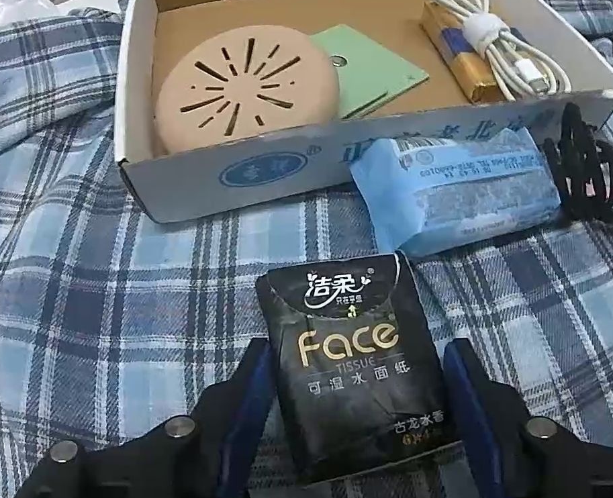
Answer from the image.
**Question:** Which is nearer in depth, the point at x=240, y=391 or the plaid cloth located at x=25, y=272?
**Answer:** the point at x=240, y=391

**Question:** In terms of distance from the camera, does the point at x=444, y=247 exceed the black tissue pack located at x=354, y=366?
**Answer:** yes

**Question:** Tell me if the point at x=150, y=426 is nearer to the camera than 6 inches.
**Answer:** yes

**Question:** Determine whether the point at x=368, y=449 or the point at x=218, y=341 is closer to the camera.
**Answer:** the point at x=368, y=449

